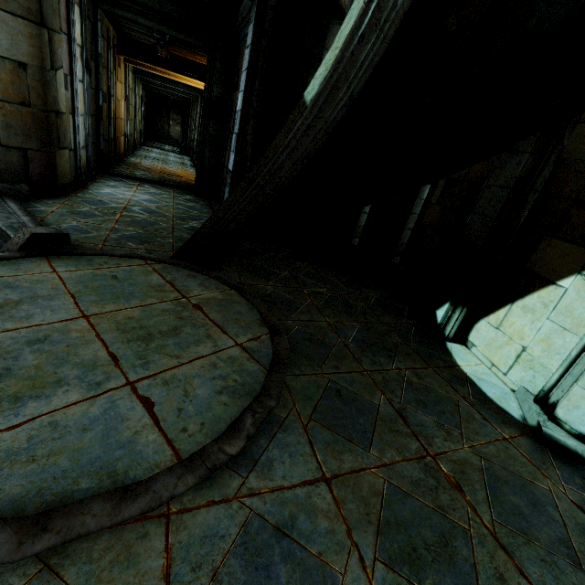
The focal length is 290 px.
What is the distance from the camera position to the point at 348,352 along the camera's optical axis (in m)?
3.28

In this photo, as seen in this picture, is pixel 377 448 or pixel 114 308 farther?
pixel 114 308

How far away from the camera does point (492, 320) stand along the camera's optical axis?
12.5ft

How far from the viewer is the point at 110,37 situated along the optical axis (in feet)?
27.8

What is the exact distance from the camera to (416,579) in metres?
1.52

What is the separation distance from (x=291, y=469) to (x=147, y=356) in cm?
147

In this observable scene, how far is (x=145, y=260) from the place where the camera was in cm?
411

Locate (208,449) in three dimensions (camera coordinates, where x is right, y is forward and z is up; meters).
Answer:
(-0.53, 1.84, -0.99)

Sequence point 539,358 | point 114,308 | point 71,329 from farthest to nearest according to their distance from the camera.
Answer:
point 539,358
point 114,308
point 71,329

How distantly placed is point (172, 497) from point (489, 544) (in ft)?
6.22

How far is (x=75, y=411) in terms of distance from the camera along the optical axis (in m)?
1.88

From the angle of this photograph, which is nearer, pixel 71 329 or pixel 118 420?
pixel 118 420

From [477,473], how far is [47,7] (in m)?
8.23

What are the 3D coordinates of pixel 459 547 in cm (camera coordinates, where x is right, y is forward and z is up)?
(98, 171, -149)

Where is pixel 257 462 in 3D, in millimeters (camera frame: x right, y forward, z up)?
(-225, 1871, -1090)

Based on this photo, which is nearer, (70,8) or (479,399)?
(479,399)

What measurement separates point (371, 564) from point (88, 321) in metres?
2.81

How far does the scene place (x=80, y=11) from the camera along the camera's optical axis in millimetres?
5902

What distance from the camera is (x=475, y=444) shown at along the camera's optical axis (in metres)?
2.48

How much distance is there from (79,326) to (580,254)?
15.9 feet

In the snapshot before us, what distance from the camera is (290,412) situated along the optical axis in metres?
2.30

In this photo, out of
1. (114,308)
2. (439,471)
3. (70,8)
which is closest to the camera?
(439,471)

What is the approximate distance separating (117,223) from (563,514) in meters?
6.51
